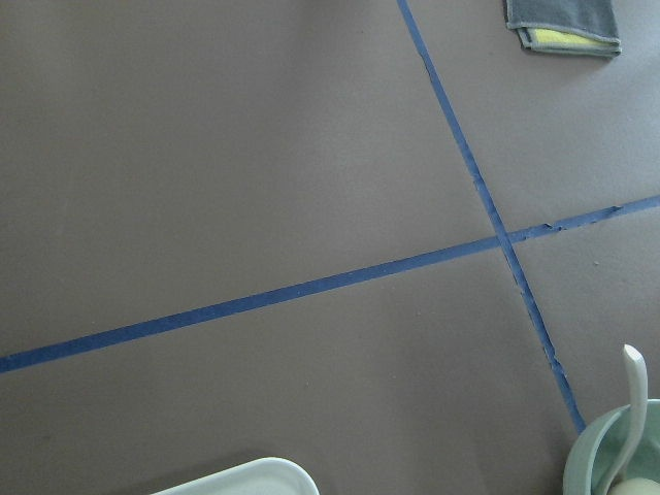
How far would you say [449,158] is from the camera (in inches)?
16.60

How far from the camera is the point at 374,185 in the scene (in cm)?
39.7

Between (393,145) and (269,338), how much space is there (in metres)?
0.196

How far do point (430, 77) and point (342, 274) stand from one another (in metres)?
0.214

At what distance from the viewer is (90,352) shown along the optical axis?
310 millimetres

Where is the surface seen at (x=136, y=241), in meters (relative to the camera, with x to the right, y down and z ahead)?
(-0.137, -0.006, 0.339)

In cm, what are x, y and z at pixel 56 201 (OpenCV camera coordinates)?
(-19.2, -3.4, 33.5)

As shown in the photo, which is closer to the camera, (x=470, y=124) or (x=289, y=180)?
(x=289, y=180)

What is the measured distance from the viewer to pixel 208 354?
0.326m

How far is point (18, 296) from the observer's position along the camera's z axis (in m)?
0.311

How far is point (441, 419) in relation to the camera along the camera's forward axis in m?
0.347

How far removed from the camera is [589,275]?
41.5 centimetres

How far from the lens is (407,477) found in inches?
12.94

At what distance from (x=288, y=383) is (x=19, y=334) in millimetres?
175

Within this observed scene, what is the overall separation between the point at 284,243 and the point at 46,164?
0.178 metres

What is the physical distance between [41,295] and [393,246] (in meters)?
0.251

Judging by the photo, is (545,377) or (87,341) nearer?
(87,341)

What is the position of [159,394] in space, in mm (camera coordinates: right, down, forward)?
(-111, 93, 311)

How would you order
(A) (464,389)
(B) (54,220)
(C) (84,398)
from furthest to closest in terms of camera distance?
(A) (464,389) > (B) (54,220) > (C) (84,398)

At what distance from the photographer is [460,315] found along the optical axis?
37.6 centimetres

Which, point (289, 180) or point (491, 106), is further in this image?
point (491, 106)

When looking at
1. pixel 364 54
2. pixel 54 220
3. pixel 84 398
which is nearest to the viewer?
pixel 84 398

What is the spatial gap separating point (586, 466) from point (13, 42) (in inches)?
19.93
